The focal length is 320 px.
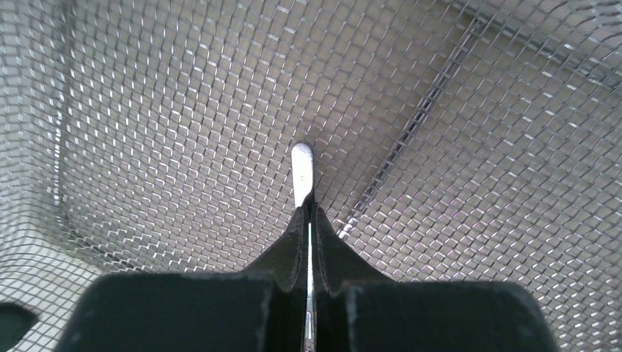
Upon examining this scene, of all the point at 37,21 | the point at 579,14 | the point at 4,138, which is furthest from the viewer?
the point at 4,138

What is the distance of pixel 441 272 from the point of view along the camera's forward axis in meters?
0.162

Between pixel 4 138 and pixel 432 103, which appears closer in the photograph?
pixel 432 103

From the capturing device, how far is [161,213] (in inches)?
7.03

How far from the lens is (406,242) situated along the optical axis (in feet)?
0.517

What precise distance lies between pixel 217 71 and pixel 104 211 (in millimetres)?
117

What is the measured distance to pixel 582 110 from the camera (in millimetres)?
117

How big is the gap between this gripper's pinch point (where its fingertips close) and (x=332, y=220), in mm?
16

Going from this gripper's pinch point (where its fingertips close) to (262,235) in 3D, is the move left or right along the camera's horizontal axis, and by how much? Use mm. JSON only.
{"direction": "left", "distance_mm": 26}

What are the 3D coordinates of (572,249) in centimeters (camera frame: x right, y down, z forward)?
(11.9, 3.4, 14.3)

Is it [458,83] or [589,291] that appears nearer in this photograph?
[458,83]

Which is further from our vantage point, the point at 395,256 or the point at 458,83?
the point at 395,256

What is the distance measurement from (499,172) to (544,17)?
0.194 ft

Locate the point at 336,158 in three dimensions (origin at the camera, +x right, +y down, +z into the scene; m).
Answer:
(0.010, -0.008, 0.144)

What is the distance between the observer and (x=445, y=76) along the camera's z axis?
12.1cm

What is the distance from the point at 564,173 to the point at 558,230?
0.094 ft

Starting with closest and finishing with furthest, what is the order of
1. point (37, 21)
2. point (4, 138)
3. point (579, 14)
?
point (579, 14)
point (37, 21)
point (4, 138)

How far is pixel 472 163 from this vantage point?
13.4cm

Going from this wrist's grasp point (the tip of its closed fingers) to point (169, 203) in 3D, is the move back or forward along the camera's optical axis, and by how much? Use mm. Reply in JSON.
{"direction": "forward", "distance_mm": 25}

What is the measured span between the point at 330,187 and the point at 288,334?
10.3 cm

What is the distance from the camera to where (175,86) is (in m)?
0.143

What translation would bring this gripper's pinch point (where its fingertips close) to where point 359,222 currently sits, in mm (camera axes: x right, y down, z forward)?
(24, 6, 8)

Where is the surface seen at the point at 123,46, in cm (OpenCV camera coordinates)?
(-8.4, -5.8, 13.9)

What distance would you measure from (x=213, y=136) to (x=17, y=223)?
16.2 cm

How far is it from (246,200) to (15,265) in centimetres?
19.5

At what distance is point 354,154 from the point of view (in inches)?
5.59

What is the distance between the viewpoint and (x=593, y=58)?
0.109m
